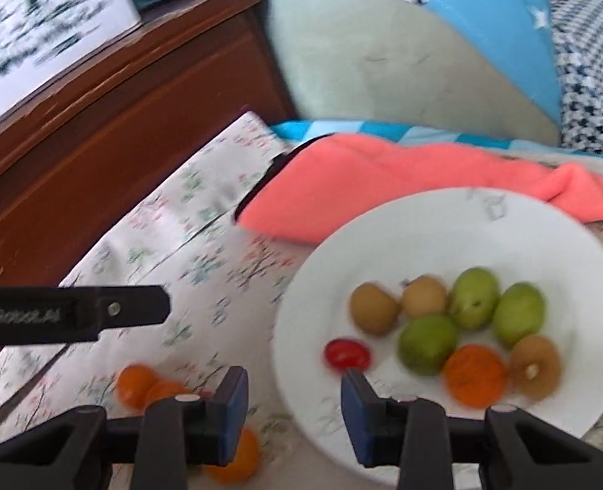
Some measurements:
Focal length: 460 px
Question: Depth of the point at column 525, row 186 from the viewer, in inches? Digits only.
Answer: 11.4

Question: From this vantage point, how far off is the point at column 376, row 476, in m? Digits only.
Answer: 0.192

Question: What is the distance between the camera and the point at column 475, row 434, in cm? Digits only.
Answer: 8.4

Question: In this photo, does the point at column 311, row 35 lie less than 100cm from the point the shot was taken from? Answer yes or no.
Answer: yes

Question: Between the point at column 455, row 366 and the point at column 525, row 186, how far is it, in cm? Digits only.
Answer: 15.8

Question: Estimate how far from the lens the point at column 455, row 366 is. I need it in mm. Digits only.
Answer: 199

